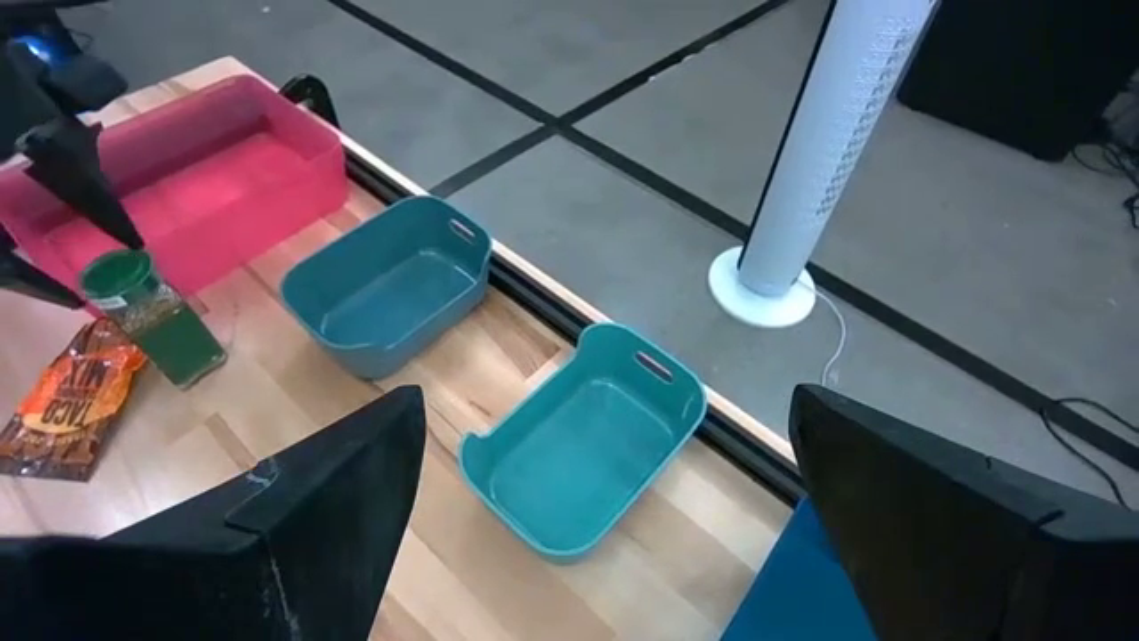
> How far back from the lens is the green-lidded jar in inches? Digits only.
15.8
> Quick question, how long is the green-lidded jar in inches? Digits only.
4.3
